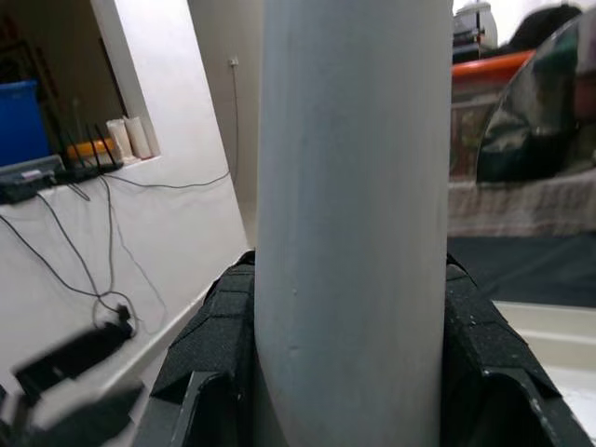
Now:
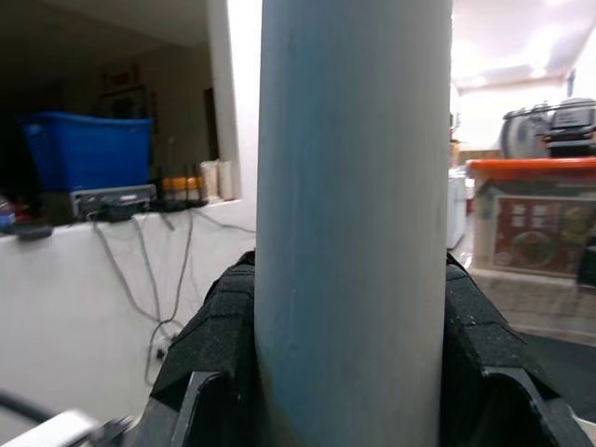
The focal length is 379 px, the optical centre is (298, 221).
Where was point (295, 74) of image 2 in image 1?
moved
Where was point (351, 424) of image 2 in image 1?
moved
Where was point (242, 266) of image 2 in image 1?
on the gripper
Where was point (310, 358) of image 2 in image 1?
moved
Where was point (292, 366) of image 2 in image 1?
moved
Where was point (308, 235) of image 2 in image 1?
moved
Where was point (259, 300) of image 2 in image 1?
on the gripper
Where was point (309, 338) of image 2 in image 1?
moved
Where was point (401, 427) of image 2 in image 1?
on the gripper
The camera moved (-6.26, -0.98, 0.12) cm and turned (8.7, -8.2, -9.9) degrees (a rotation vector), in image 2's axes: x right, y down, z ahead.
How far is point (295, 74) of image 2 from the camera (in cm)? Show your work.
Same point in image 1: it moved, so can't triangulate
Estimated depth: about 6.1 cm
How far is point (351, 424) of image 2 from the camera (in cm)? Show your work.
Same point in image 1: it moved, so can't triangulate
Estimated depth: about 6.1 cm
